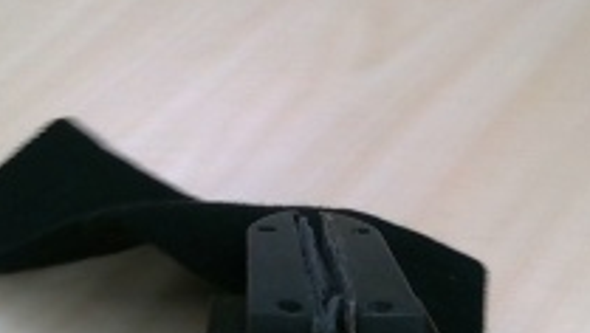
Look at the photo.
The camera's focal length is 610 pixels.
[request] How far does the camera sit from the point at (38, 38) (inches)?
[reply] About 10.4 in.
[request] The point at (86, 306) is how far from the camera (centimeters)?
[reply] The depth is 19.9 cm.
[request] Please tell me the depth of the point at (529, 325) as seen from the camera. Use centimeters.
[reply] Estimated at 20.5 cm.
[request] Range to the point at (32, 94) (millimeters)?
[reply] The depth is 247 mm.
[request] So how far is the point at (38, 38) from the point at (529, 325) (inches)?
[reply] Close to 8.9 in.
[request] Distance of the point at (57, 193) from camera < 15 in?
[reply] yes
